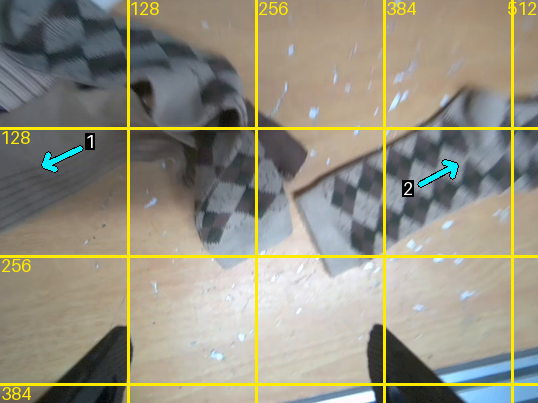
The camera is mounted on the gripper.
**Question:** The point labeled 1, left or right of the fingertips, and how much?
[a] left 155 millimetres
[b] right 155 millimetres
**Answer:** a

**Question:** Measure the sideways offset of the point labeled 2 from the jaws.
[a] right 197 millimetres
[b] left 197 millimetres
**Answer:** a

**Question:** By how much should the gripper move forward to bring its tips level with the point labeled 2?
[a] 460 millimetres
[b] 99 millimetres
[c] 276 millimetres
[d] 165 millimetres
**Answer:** d

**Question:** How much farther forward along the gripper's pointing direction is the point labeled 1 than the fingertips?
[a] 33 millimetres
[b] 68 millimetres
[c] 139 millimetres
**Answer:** c

